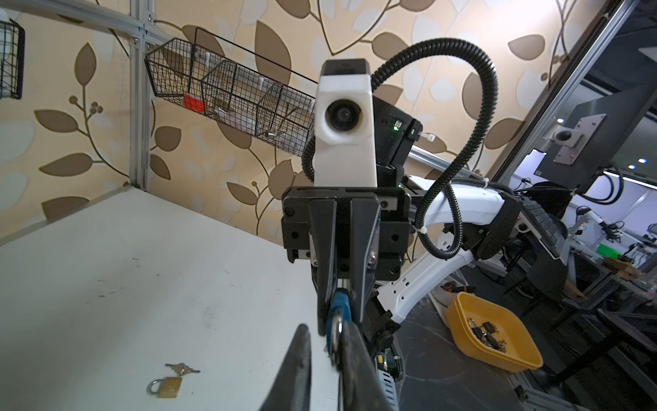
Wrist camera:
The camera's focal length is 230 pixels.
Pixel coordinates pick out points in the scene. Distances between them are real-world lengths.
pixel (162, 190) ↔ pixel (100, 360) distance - 0.550 m
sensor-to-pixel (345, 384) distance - 0.067 m
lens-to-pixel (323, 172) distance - 0.176 m
